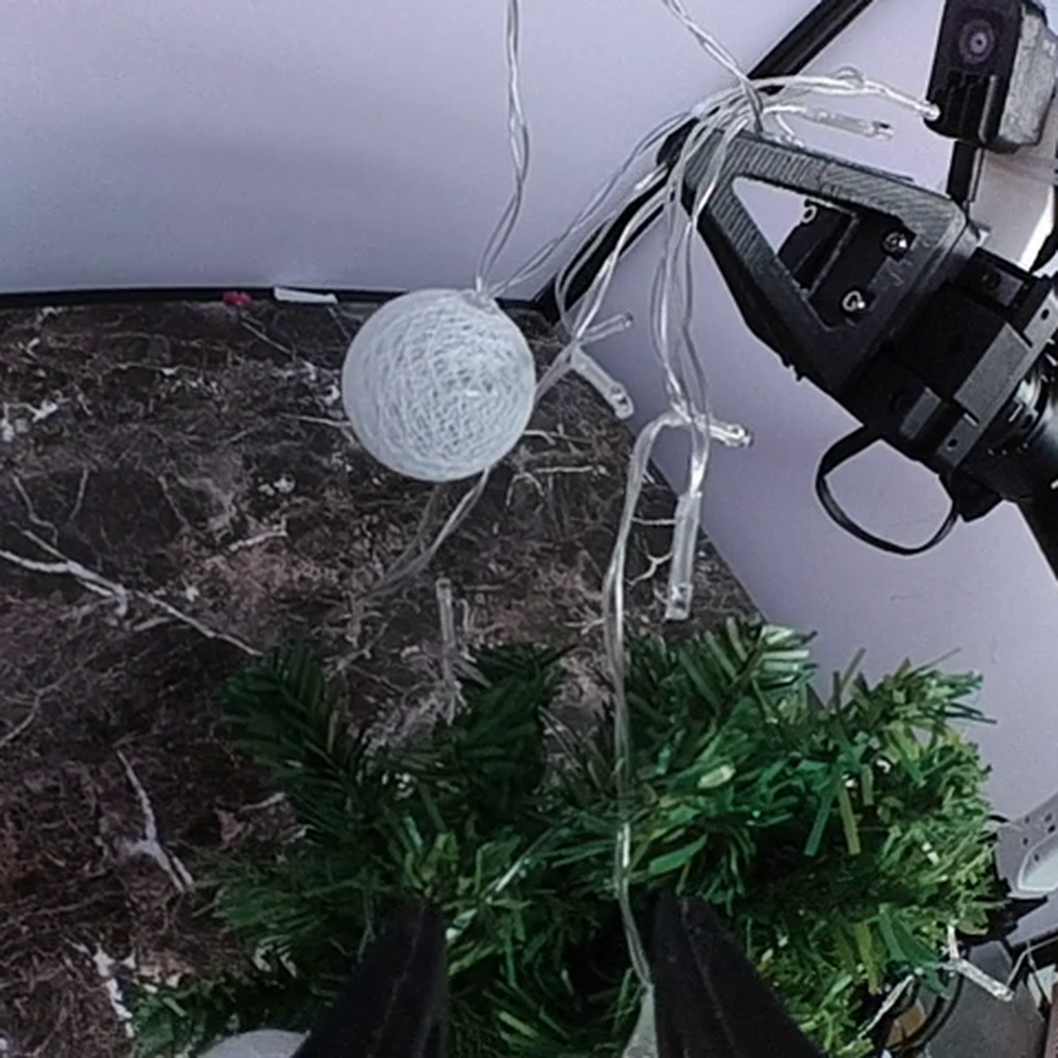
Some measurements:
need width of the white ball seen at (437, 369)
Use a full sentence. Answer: A grasp on the white ball seen at (437, 369) requires a jaw opening of about 5.1 centimeters.
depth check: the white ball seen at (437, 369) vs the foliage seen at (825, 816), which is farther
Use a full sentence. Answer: Between the foliage seen at (825, 816) and the white ball seen at (437, 369), the one that lies farther from the camera is the white ball.
